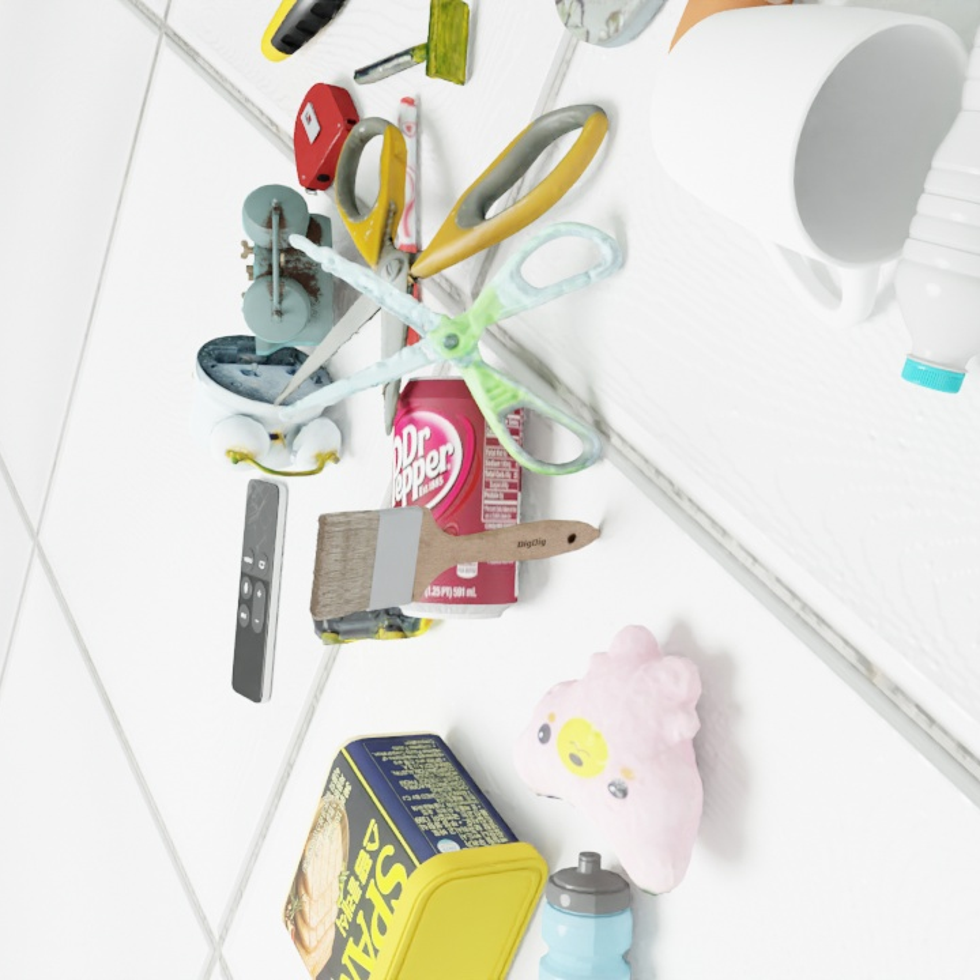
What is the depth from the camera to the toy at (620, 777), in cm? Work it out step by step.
Opposite edges: (642, 626), (644, 891)
Real size parallel to the image plane ≈ 11.0 cm
Size in the image = √((644 − 642)² + (891 − 626)²) = 265 px
Focal length ≈ 1250 px
Depth = focal length × real size / size in the image = 1250 × 11.0 / 265 = 51.9 cm
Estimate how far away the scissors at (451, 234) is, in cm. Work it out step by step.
Opposite edges: (287, 242), (606, 118)
Real size parallel to the image plane ≈ 17.2 cm
Size in the image = √((606 − 287)² + (242 − 118)²) = 342 px
Depth = focal length × real size / size in the image = 1250 × 17.2 / 342 = 62.9 cm
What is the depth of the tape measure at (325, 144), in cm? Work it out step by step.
Opposite edges: (340, 86), (299, 185)
Real size parallel to the image plane ≈ 6.6 cm
Size in the image = √((340 − 299)² + (185 − 86)²) = 107 px
Depth = focal length × real size / size in the image = 1250 × 6.6 / 107 = 77.1 cm
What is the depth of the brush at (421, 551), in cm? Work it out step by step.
Opposite edges: (314, 567), (599, 532)
Real size parallel to the image plane ≈ 12.3 cm
Size in the image = √((599 − 314)² + (567 − 532)²) = 287 px
Depth = focal length × real size / size in the image = 1250 × 12.3 / 287 = 53.6 cm
